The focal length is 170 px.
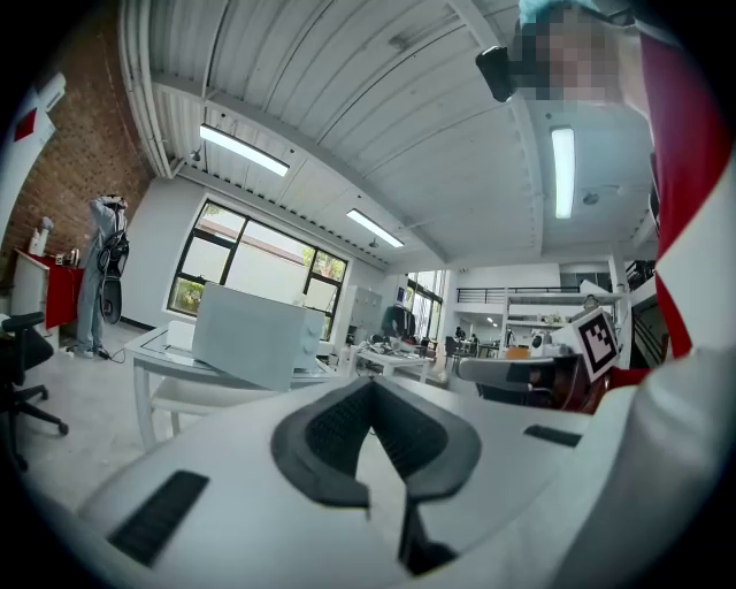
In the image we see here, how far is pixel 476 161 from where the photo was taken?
4.796ft

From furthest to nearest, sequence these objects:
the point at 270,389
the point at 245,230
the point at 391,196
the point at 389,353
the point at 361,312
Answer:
the point at 361,312, the point at 245,230, the point at 391,196, the point at 389,353, the point at 270,389

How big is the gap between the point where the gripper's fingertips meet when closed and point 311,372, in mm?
672

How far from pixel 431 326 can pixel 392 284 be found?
186.8 centimetres

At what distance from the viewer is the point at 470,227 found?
8.591 ft

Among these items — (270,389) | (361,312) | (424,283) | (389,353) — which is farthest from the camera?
(424,283)

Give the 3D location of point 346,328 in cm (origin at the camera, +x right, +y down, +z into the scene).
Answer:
(-49.1, 77.5, 367.2)

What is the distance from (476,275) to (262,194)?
241.09 inches

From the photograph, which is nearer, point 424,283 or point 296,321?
point 296,321

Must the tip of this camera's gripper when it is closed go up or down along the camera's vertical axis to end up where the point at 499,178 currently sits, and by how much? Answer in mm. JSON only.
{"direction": "up", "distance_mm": 1417}

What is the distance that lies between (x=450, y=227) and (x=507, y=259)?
1423 millimetres

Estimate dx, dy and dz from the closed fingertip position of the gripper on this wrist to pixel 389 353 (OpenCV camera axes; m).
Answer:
(0.193, 0.570, 1.591)

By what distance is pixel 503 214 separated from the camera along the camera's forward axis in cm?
210.1

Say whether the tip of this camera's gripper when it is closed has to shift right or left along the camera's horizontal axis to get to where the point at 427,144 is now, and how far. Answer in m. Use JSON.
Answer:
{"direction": "right", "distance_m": 0.595}

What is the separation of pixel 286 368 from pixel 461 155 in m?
2.325

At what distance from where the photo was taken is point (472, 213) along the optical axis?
7.519 feet

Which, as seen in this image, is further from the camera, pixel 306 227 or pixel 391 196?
pixel 306 227

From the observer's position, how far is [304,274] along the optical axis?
3.778 m

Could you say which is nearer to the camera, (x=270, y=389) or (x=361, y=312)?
(x=270, y=389)

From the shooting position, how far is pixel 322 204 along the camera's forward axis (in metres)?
2.827

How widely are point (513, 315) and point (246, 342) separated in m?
3.320

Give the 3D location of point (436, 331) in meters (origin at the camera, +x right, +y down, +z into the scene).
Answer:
(2.210, 1.302, 5.445)

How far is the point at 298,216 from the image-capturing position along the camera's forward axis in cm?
329.6

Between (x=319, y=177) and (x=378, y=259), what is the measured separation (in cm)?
295.3

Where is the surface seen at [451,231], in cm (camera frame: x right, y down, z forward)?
(148.4, -110.5, 288.4)

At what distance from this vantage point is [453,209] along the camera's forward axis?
2.333 metres

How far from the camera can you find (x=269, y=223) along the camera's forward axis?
3.150 metres
